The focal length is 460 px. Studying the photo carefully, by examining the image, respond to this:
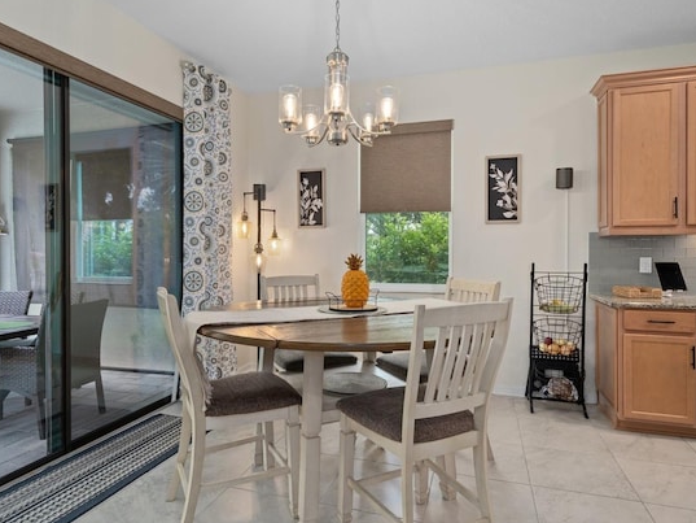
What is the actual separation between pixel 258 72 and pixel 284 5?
1144 mm

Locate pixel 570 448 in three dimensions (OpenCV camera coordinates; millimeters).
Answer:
(1353, 1134, 2849)

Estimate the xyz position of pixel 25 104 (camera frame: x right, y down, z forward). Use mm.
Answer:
(-1717, -834, 2441)

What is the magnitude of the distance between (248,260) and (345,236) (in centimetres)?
103

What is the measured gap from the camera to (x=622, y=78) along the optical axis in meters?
3.23

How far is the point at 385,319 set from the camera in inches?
88.0

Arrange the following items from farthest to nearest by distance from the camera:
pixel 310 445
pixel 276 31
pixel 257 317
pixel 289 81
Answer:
1. pixel 289 81
2. pixel 276 31
3. pixel 257 317
4. pixel 310 445

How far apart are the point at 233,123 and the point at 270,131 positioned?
36cm

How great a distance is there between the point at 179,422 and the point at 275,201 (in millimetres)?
2161

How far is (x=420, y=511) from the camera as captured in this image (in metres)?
2.12

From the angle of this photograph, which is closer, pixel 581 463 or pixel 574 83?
pixel 581 463

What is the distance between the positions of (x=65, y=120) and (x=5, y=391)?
152 centimetres

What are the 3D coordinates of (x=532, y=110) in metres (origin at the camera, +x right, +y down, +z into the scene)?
(1.49, -1.22, 3.79)

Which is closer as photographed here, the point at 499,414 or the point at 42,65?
the point at 42,65

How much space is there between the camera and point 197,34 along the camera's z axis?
3.28m

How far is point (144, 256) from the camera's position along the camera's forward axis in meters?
3.39

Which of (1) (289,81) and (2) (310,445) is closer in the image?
(2) (310,445)

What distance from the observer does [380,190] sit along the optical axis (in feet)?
13.6

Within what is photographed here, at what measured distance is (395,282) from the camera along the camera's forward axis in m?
4.18

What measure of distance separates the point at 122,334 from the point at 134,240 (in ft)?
2.16

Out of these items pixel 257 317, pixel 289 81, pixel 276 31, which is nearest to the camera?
pixel 257 317

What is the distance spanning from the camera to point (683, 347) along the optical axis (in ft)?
9.69

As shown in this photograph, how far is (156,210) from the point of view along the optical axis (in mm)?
3505
